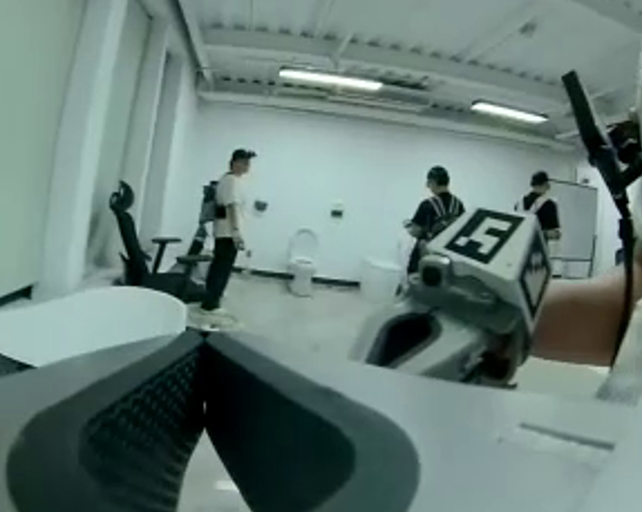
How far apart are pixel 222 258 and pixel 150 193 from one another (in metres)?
0.91

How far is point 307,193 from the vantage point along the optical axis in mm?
4036

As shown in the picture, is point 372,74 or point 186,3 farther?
point 372,74

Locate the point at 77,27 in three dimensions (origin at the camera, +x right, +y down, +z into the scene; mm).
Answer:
(-1146, -1108, 1101)

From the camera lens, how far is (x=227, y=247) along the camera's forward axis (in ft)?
9.99

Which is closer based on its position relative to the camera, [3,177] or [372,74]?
[3,177]

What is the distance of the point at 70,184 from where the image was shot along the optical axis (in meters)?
1.30

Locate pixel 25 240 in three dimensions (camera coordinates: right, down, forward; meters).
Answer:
(-1.331, -0.003, 1.175)

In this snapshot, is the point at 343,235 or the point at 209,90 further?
the point at 343,235

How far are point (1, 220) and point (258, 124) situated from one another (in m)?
3.18

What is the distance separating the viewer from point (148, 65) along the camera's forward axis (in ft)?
6.69

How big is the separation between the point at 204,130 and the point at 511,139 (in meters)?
4.04

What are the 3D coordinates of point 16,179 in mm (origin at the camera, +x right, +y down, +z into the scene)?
(-1248, -264, 1004)

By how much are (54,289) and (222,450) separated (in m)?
1.84

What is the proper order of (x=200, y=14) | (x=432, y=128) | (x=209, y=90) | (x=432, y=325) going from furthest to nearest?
(x=432, y=128) > (x=209, y=90) > (x=200, y=14) > (x=432, y=325)

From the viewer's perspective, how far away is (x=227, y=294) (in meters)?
3.49

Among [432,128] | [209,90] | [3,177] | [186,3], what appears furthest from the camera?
[432,128]

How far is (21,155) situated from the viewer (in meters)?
0.98

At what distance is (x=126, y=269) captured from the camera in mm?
1896

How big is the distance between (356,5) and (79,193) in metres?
2.52

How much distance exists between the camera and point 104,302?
4.631ft

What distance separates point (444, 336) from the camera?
0.27 m

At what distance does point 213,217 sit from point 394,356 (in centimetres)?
301.6
